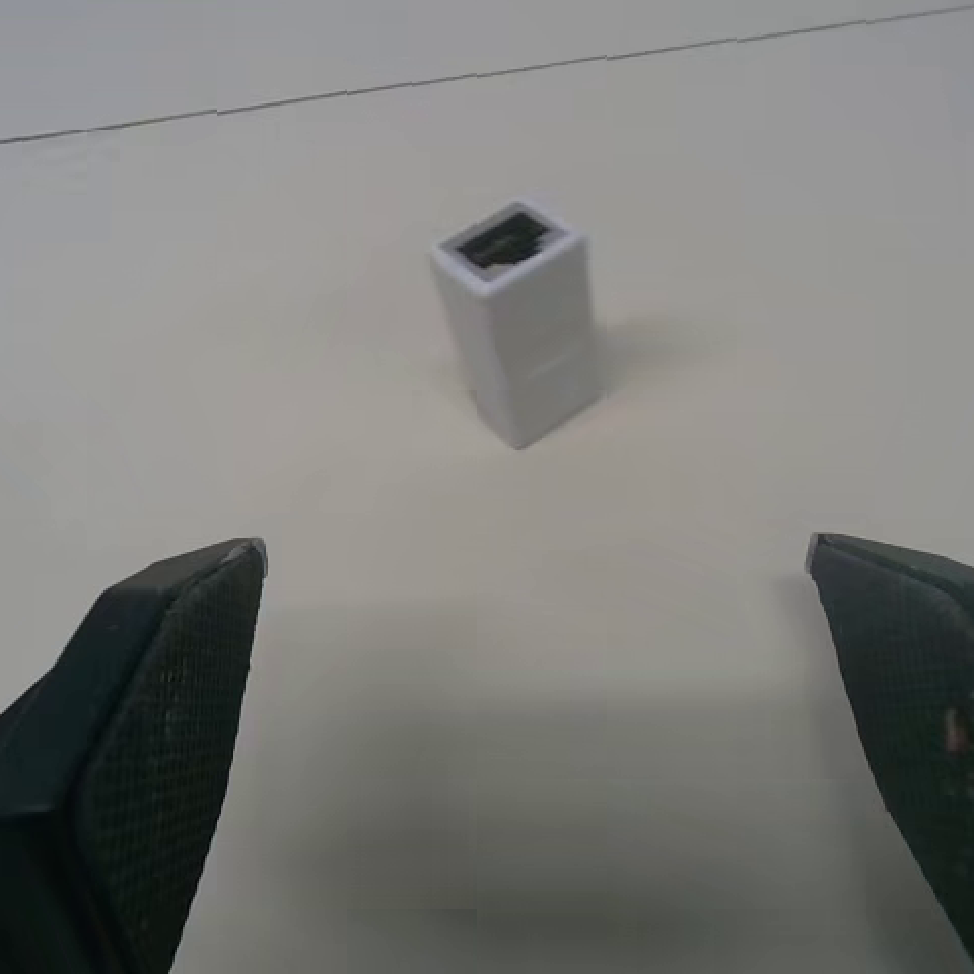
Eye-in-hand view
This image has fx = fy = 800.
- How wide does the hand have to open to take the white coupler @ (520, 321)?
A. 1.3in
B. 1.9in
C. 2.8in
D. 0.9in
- D
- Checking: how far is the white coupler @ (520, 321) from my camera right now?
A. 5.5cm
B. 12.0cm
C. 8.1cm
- B
